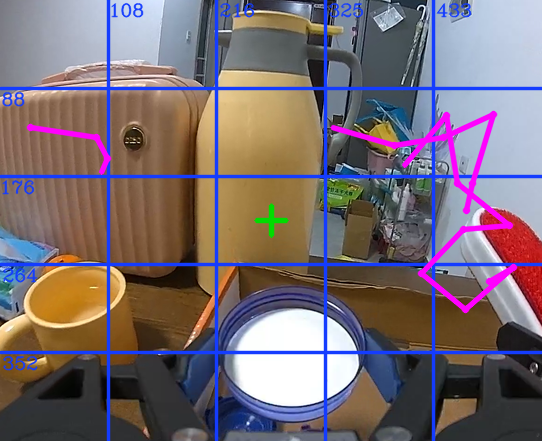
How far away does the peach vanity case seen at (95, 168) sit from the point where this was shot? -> ~351 mm
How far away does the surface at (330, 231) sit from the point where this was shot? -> ~2480 mm
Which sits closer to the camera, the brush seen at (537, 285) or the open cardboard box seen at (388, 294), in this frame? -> the brush
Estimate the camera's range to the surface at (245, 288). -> ~347 mm
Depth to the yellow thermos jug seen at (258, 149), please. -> ~333 mm
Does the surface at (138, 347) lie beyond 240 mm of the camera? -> yes
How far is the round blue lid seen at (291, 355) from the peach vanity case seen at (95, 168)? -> ~315 mm
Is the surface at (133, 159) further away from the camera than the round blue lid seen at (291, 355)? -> yes
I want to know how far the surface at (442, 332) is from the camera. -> ~327 mm
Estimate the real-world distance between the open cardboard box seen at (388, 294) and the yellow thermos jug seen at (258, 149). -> ~190 mm
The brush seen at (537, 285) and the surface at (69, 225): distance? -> ~459 mm
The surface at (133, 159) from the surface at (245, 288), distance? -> ~179 mm
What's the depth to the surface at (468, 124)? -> ~1576 mm
